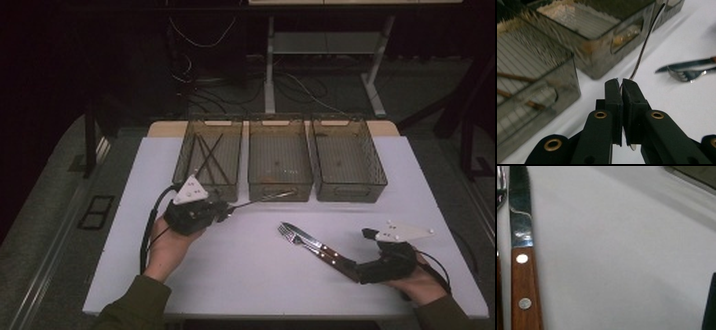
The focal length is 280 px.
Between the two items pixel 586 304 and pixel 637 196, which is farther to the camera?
pixel 637 196

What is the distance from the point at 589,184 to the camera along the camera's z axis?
199 millimetres

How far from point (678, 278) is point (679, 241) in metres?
0.027

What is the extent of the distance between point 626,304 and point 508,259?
68mm

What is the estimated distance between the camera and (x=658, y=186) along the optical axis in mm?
202

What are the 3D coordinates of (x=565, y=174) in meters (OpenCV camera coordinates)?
(-0.031, -0.054, 0.204)

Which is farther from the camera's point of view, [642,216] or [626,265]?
[642,216]

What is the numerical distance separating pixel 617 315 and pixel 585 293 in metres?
0.019

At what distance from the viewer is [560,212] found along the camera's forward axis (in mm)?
178

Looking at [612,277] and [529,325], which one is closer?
[529,325]

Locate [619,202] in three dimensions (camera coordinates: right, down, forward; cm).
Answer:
(0.8, -3.0, 18.9)

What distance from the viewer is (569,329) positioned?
0.422 feet

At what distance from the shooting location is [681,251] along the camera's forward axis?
167mm

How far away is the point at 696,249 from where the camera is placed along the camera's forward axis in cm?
16.9

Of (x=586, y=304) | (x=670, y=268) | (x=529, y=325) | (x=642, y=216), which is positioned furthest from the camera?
(x=642, y=216)

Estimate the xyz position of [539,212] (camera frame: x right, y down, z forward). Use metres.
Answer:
(-0.043, -0.023, 0.177)

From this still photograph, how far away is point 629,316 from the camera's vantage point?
13.7 centimetres

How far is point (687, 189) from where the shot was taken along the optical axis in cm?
20.3

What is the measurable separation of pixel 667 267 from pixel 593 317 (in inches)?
2.00

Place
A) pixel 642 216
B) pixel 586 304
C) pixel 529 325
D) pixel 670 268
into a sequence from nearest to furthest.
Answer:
pixel 529 325 → pixel 586 304 → pixel 670 268 → pixel 642 216

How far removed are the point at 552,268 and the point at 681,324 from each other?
69mm

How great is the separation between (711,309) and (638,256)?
0.075 meters

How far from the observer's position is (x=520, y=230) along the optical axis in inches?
6.27
